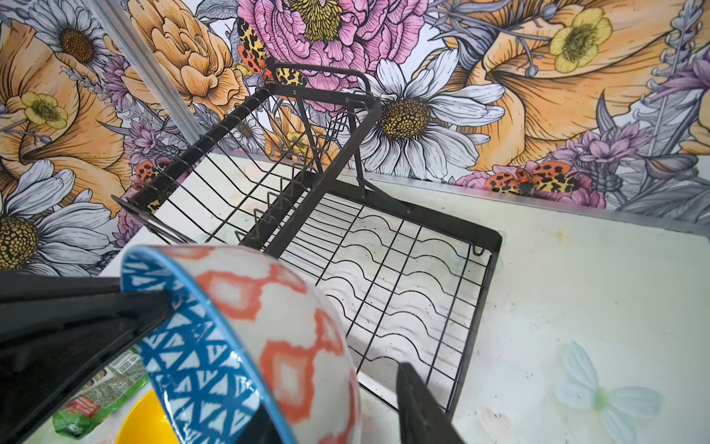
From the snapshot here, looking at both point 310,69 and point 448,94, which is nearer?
point 448,94

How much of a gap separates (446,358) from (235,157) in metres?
0.71

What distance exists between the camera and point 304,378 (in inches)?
2.58

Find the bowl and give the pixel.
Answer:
(237, 326)

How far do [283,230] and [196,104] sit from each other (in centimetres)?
67.5

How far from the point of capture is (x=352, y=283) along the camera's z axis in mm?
442

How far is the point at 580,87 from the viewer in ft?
1.16

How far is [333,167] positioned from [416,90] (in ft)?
0.92

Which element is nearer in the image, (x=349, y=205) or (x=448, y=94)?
(x=448, y=94)

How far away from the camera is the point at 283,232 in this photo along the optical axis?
0.22 m

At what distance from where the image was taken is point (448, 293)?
0.40m

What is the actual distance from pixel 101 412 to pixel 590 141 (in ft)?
2.82

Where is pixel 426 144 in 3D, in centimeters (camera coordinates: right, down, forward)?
(16.1, -17.5, 51.1)

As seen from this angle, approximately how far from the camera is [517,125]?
1.377ft

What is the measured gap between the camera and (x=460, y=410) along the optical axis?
1.096 ft

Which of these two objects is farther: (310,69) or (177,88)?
(177,88)

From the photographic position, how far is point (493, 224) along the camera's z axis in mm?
475

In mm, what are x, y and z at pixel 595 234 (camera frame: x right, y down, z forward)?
(432, -3, 433)
